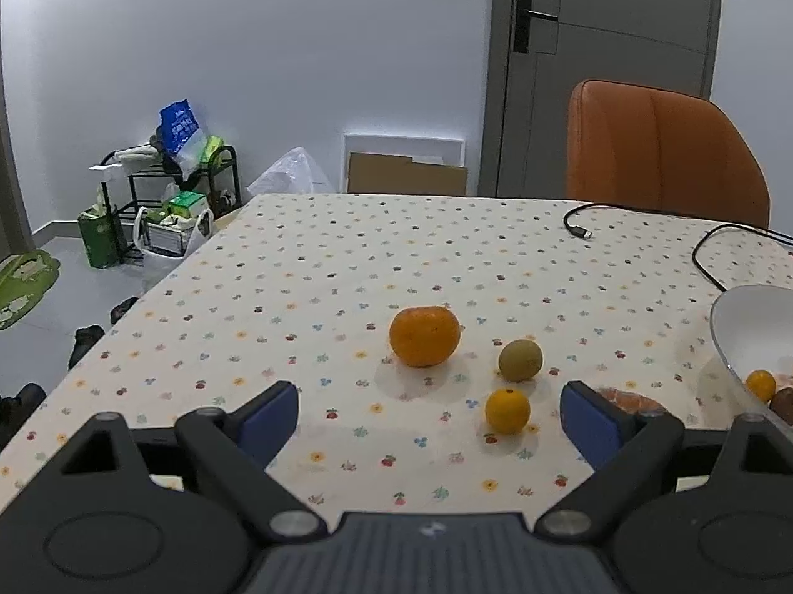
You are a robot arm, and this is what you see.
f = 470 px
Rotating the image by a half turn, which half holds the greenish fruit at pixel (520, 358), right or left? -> left
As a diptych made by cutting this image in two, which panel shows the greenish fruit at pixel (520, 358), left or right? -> right
